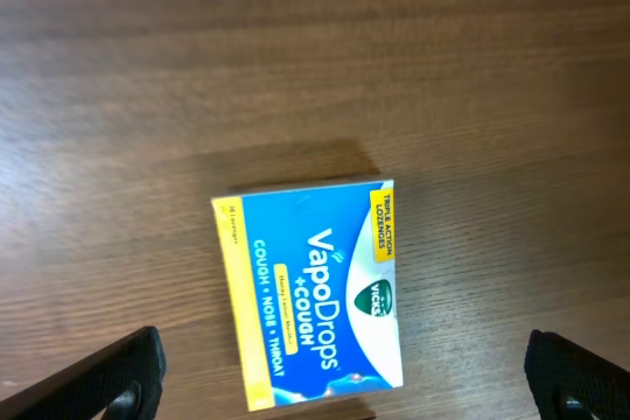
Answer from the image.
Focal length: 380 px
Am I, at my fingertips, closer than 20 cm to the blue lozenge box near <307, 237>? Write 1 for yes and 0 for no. 1
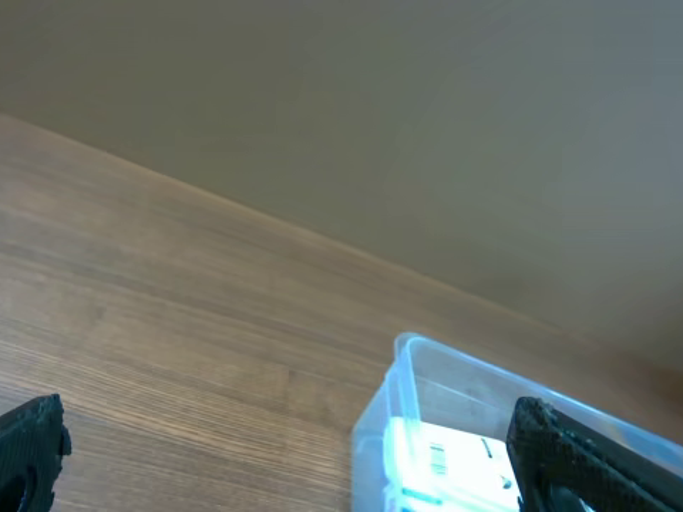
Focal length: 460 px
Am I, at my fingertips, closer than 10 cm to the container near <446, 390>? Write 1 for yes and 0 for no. 0
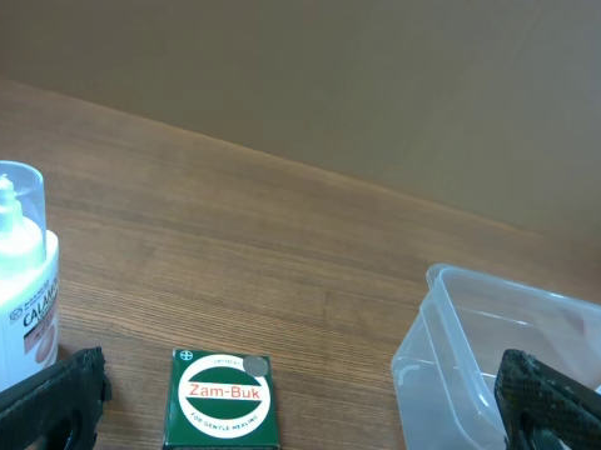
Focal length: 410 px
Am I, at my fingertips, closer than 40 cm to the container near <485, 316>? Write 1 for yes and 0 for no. 1
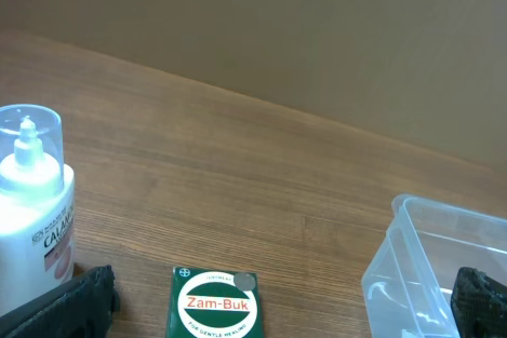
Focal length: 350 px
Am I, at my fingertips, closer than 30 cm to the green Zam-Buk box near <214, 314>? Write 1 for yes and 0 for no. 1
